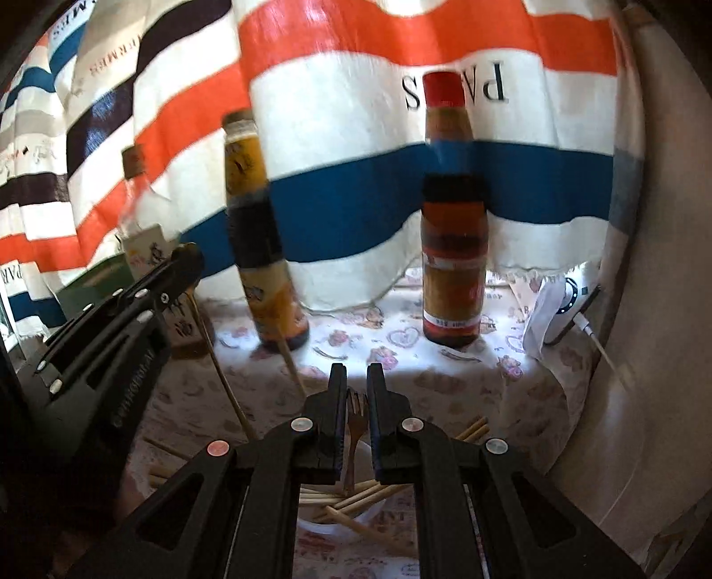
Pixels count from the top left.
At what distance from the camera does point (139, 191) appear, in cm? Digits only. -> 20.3
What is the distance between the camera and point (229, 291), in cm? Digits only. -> 30.0
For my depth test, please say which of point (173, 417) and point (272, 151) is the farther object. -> point (173, 417)
